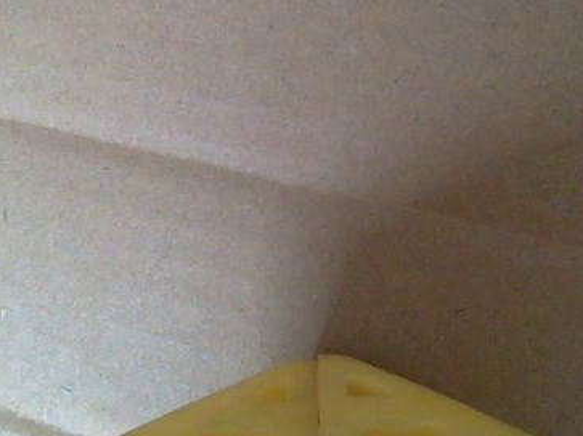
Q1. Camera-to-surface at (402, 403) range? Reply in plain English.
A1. About 7.7 centimeters.

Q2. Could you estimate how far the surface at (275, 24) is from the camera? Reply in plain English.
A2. It's 9.0 centimeters away.

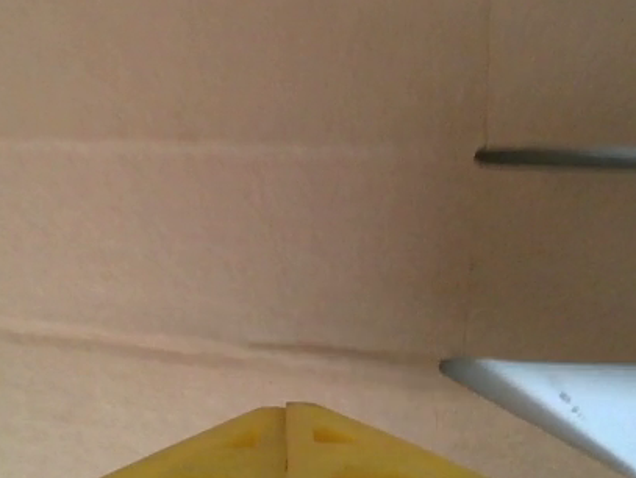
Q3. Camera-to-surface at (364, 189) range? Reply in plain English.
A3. About 15.7 centimeters.

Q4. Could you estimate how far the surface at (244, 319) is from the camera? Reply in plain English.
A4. It's 16.3 centimeters away.

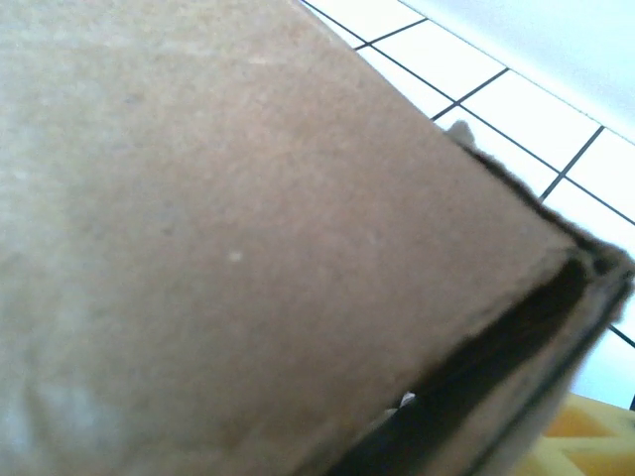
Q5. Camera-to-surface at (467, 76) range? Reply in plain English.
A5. About 35.3 centimeters.

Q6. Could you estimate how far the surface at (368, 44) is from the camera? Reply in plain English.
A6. It's 35.4 centimeters away.

